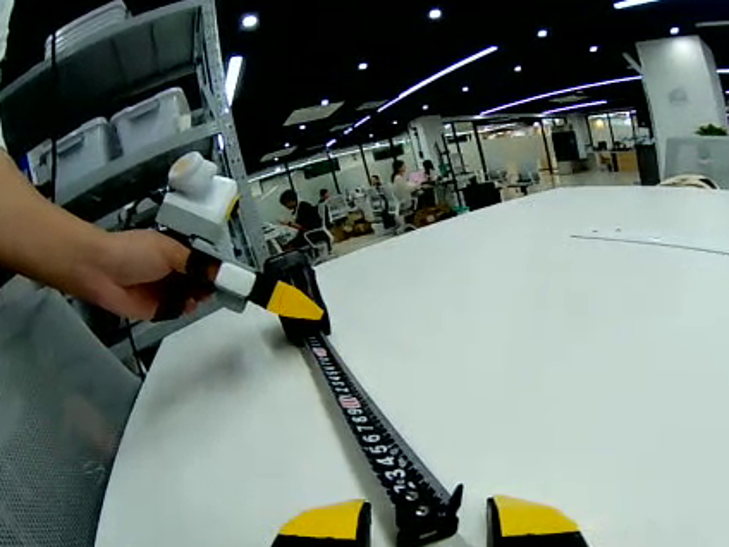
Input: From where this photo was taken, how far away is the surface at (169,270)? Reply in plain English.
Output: The photo places the surface at (169,270) at a depth of 30.1 cm.
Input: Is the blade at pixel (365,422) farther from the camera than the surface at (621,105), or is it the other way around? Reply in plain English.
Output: Measured from the camera, the farther of the blade at pixel (365,422) and the surface at (621,105) is the surface at (621,105).
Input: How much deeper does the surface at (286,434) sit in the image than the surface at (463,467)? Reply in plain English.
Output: The depth of the surface at (286,434) minus the depth of the surface at (463,467) comes out to 6.8 cm.
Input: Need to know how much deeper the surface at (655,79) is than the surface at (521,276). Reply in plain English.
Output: The front-to-back separation from the surface at (521,276) back to the surface at (655,79) is 297.7 cm.
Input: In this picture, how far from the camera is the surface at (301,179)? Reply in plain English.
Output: The z-distance from the camera to the surface at (301,179) is 588.3 cm.
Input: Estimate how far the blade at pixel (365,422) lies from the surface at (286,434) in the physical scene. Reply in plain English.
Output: Straight-line distance, the surface at (286,434) to the blade at pixel (365,422): 6.1 cm.
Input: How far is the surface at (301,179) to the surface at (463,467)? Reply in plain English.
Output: The Euclidean distance from the surface at (301,179) to the surface at (463,467) measures 607.9 cm.
